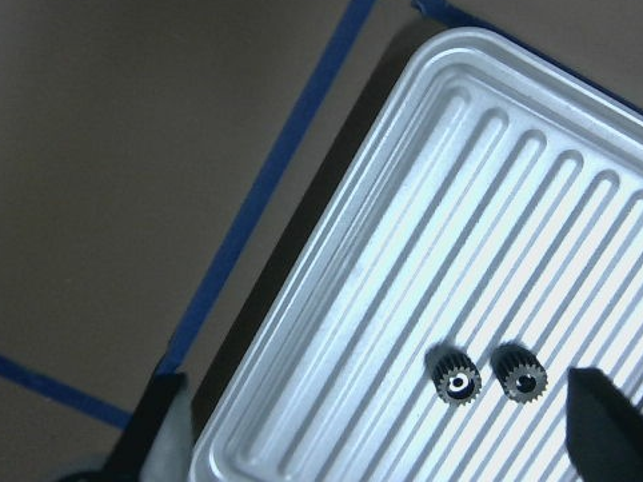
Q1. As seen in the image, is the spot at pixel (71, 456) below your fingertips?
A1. yes

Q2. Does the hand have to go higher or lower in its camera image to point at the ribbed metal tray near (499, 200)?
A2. up

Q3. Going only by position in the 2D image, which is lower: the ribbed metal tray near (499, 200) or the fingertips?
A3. the fingertips

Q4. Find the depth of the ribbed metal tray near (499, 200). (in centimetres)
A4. 28

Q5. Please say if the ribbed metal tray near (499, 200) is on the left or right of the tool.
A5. right

